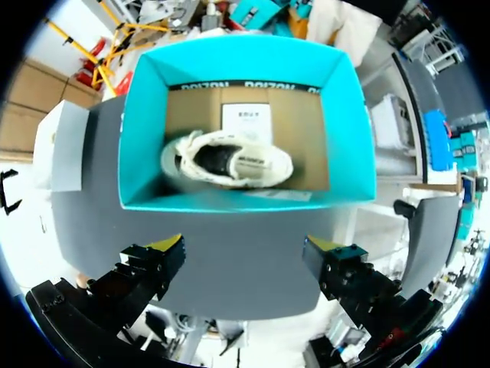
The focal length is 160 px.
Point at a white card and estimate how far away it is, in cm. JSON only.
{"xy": [249, 120], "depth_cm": 34.6}
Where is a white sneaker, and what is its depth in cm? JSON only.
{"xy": [220, 157], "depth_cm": 27.1}
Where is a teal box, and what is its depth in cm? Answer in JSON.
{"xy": [165, 67], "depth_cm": 24.7}
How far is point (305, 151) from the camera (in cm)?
34.5
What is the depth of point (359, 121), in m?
0.22
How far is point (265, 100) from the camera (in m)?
0.34
